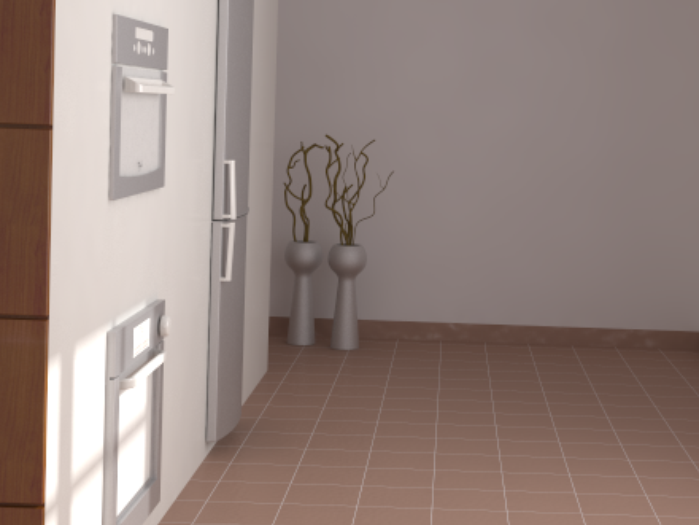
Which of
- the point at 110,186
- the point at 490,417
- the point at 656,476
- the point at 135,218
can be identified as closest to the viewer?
the point at 110,186

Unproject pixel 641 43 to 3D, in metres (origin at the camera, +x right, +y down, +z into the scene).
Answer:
(1.58, -1.18, 7.48)

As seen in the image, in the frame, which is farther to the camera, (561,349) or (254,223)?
(561,349)

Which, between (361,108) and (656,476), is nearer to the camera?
(656,476)

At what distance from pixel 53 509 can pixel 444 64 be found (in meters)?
4.83

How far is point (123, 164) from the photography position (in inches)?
142

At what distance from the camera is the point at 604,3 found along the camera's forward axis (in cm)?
747

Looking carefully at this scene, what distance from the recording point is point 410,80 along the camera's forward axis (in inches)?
299

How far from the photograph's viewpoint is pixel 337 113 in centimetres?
765

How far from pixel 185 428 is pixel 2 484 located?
5.34ft

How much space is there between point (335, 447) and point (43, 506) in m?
2.28

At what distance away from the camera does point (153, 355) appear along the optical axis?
13.4ft

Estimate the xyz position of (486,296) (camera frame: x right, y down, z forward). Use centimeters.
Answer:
(75, 19, 769)

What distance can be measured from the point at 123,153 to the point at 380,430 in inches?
90.2

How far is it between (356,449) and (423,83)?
288 cm

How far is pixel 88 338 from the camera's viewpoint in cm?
338

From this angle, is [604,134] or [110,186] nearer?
[110,186]

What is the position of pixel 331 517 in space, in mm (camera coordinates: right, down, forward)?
(-52, 782, 4404)

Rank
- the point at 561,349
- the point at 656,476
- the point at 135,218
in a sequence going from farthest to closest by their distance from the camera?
the point at 561,349 > the point at 656,476 > the point at 135,218

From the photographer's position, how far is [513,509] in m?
4.51

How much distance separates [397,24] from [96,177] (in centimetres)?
441

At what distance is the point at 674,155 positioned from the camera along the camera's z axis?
7532 mm

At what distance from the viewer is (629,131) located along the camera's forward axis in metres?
7.54
